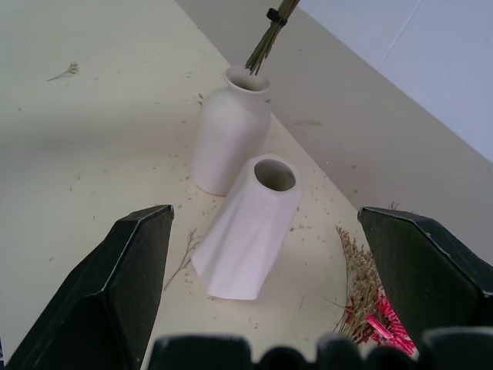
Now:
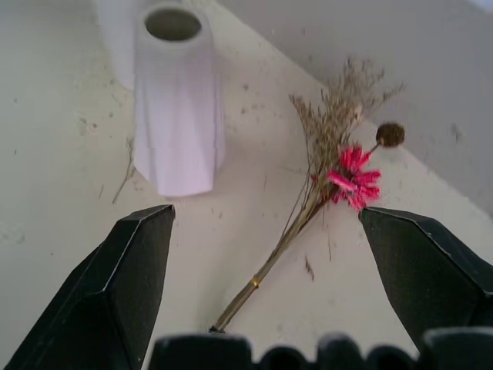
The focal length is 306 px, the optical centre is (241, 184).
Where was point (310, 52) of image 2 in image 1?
[357, 188]
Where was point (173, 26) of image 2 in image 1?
[271, 171]
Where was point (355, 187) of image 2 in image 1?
[391, 336]
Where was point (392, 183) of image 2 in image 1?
hidden
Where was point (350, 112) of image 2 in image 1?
hidden
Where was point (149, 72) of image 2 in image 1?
[245, 202]
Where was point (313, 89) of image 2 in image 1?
[356, 222]
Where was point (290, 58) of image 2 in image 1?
[339, 190]
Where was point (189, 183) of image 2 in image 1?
[238, 290]
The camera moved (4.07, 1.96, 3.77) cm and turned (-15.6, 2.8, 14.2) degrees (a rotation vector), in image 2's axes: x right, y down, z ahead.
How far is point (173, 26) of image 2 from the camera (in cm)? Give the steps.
Match in image 1: (271, 171)
Lens distortion: small
Corrected for the turn = (271, 171) rotated by (15.6, -2.8, -14.2) degrees = (242, 80)
Shift in x = 242 − 173 = 69 px
Pixels from centre = 242 − 241 = 1 px
Depth = (focal length × move right − pixels from centre × move ahead) ÷ shift = (306 × 4.07 − 1 × 3.77) ÷ 69 = (1245.42 − 3.77) ÷ 69 = 1241.65 ÷ 69 = 18.0 cm
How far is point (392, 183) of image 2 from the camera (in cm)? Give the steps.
Match in image 1: hidden, so can't triangulate
Depth ≈ 33.1 cm
